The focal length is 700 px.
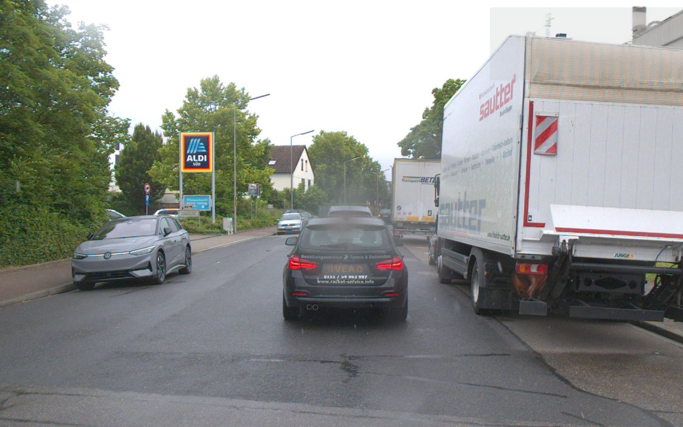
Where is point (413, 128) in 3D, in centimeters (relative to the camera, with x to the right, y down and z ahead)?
(662, -748, 6422)

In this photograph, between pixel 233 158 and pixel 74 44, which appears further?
pixel 233 158

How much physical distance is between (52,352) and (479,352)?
4771 mm

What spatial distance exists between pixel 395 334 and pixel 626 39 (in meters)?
4.40

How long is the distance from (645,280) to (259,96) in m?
38.4

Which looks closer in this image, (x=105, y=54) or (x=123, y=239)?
(x=123, y=239)

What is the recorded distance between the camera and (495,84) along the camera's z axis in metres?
10.0

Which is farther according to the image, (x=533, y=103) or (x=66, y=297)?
(x=66, y=297)

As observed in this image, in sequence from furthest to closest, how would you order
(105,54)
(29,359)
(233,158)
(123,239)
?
(233,158) > (105,54) > (123,239) > (29,359)

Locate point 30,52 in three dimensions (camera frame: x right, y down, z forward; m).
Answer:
(-9.09, -4.48, 20.38)

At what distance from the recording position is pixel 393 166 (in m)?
32.2

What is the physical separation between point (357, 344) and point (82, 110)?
57.6 ft

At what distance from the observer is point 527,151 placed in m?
8.05

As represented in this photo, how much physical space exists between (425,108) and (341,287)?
198 feet

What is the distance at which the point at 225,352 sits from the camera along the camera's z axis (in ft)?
25.1

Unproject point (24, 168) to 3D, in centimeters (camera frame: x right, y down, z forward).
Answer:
(-825, -111, 1820)

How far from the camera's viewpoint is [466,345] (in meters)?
8.31

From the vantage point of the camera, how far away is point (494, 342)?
849 cm

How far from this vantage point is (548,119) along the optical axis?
8060 mm

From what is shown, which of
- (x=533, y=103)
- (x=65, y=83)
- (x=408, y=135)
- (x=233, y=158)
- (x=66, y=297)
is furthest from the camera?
(x=408, y=135)

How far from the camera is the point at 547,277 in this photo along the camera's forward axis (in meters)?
8.25

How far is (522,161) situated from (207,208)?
38.4m

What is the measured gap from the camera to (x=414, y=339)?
8.76 metres
